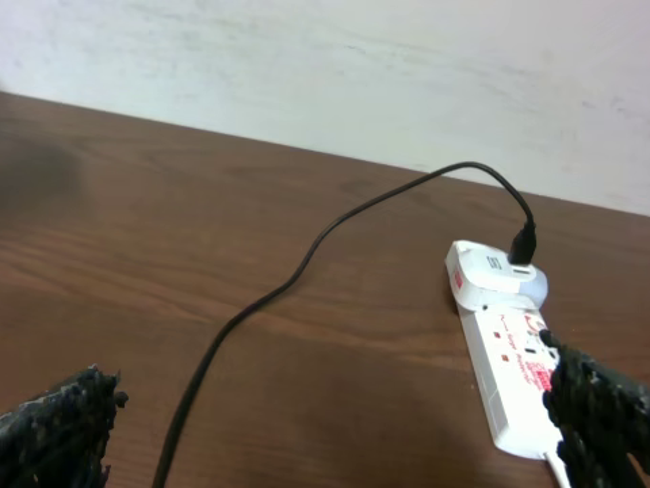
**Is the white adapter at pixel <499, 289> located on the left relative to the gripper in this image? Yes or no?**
No.

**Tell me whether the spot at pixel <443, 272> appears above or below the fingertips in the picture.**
Above.

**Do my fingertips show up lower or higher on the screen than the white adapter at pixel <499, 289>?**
Lower.

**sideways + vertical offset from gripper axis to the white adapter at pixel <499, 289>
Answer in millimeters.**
Right: 134mm / down: 98mm.

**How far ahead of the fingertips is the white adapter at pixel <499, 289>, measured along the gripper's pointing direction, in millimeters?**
214mm.

